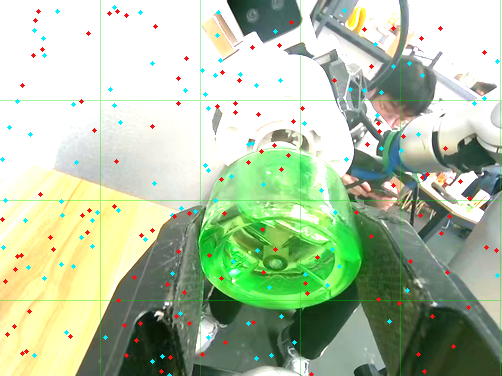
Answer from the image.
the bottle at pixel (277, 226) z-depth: 3in.
